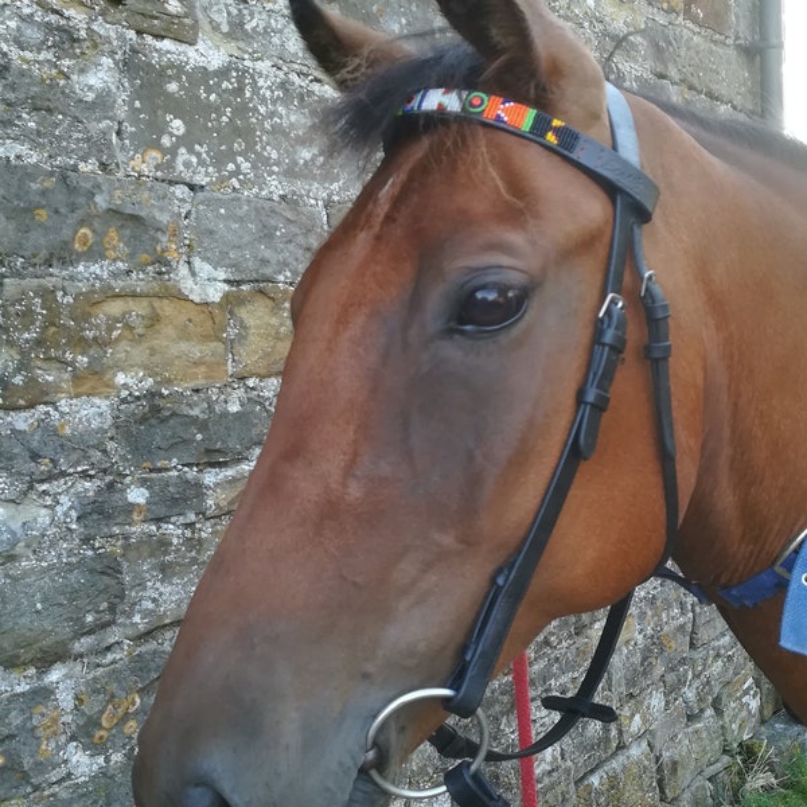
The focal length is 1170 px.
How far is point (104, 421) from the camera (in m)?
1.138
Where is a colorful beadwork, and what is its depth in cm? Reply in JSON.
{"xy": [538, 133], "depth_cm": 84.1}
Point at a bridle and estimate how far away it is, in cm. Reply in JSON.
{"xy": [574, 445], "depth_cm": 82.7}
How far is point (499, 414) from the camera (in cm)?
80.6
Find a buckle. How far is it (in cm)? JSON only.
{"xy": [788, 554], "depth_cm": 97.8}
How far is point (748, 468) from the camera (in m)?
0.959
